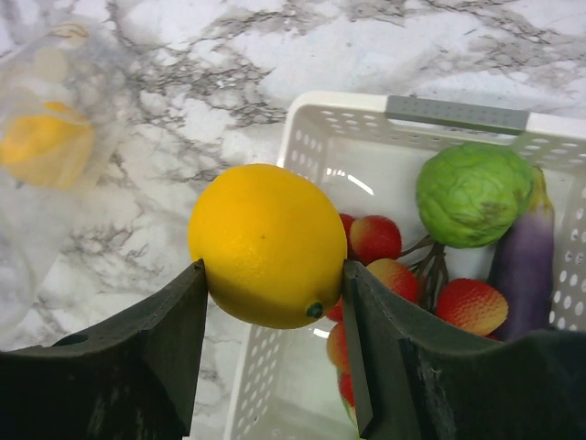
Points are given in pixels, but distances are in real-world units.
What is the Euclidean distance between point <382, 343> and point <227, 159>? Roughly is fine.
A straight line from point <382, 343> to point <227, 159> would be 30 centimeters long.
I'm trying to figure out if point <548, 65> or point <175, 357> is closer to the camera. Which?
Looking at point <548, 65> and point <175, 357>, what sits nearer the lens is point <175, 357>.
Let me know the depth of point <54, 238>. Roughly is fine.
The distance from the camera to point <54, 238> is 43 centimeters.
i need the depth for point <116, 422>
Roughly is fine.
The picture puts point <116, 422> at a depth of 6 centimeters.
